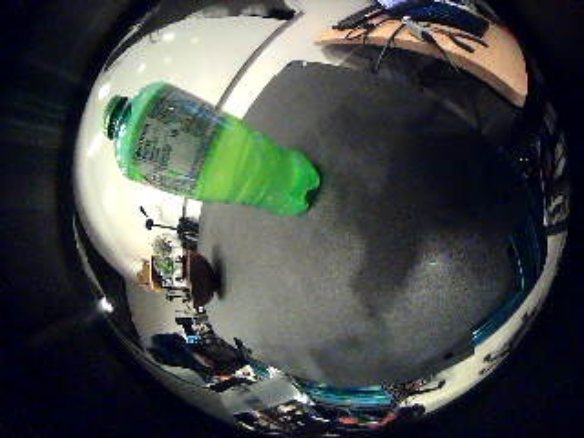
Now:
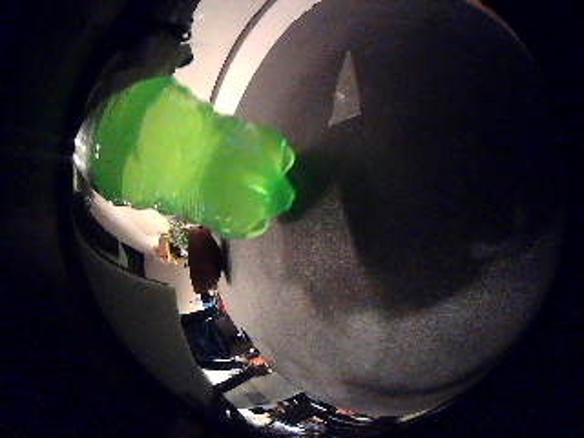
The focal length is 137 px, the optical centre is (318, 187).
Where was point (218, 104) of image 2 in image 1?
hidden
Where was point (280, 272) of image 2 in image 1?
[264, 265]
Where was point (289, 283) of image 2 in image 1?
[269, 269]
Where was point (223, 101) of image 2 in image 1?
hidden
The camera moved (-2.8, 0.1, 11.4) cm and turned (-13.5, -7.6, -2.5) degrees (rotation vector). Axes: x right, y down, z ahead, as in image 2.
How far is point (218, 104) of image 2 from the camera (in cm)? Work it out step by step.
Same point in image 1: hidden, so can't triangulate
Depth by eye ≈ 53.2 cm
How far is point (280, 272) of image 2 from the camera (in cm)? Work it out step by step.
Same point in image 1: (264, 265)
Lens distortion: too large to triangulate
Depth by eye ≈ 9.2 cm
